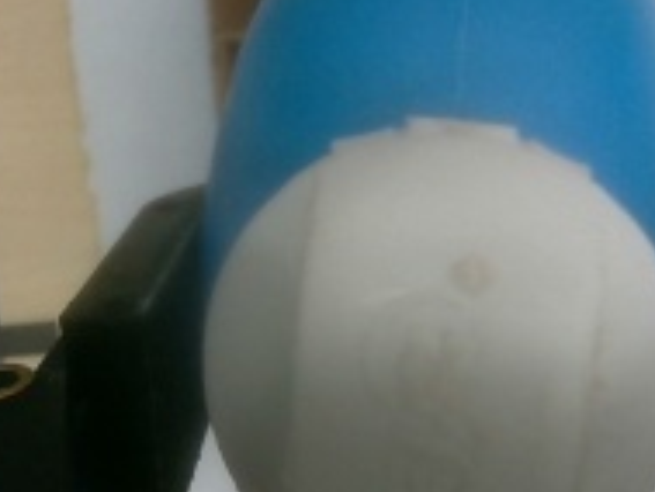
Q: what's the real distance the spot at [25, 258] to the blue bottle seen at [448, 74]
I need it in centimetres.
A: 45.3 centimetres
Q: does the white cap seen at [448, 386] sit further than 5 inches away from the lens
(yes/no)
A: no
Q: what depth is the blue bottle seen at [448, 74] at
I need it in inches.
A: 2.8 inches
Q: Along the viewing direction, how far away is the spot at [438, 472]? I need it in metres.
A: 0.058 metres
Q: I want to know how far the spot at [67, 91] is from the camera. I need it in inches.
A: 17.9 inches
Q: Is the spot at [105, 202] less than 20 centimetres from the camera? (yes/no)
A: no
